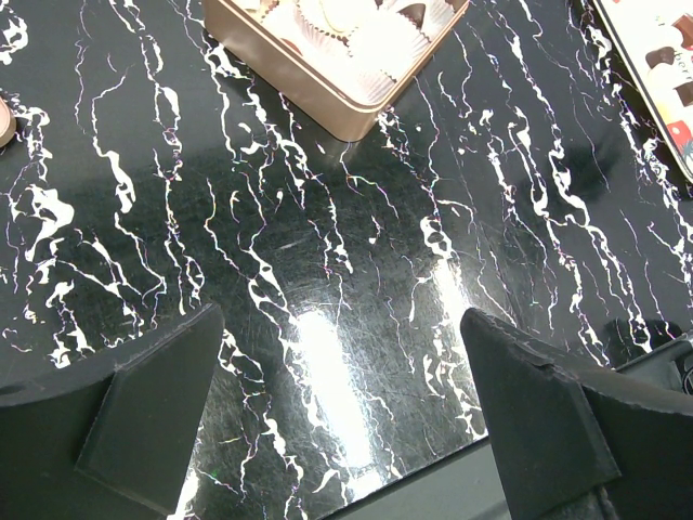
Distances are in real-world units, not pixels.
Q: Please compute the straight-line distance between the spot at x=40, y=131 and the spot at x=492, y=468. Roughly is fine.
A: ~461 mm
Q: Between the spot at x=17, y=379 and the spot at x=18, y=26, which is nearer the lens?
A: the spot at x=17, y=379
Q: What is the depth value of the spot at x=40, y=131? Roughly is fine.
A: ~326 mm
